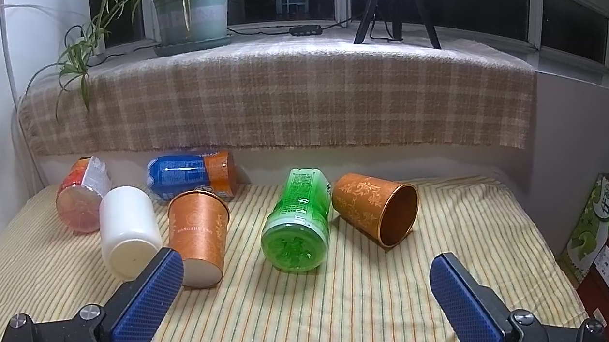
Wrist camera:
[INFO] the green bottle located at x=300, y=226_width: 6.0cm
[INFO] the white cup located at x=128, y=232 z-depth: 24.8cm
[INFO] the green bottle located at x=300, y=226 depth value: 26.6cm
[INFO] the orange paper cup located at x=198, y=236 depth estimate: 26.4cm
